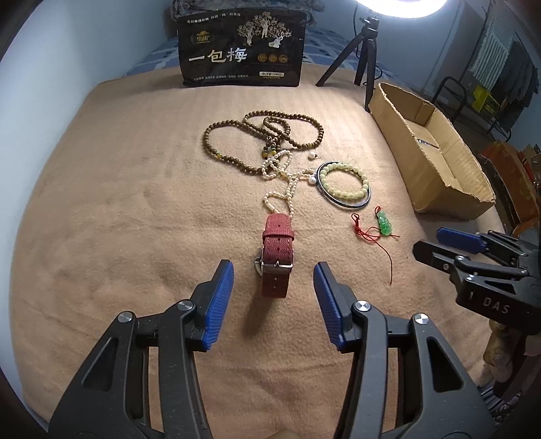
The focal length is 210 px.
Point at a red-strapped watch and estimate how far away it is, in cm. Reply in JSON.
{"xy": [275, 262], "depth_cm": 13.0}
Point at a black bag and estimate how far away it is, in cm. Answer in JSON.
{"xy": [247, 46], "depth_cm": 29.2}
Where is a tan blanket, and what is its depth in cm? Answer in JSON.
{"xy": [132, 217], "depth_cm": 18.9}
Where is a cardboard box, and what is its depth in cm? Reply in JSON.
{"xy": [448, 177], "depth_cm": 26.6}
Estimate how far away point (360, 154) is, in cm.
26.6
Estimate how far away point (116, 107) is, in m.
0.291
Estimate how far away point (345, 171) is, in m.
0.247
